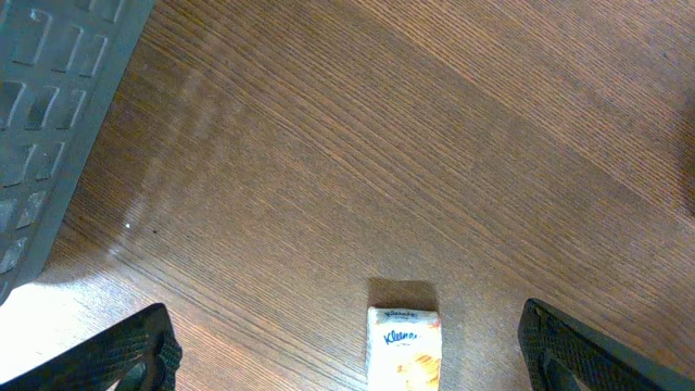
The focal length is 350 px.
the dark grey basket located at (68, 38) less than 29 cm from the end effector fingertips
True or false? true
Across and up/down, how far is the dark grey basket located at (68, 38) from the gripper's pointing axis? 15.5 cm left, 6.5 cm up
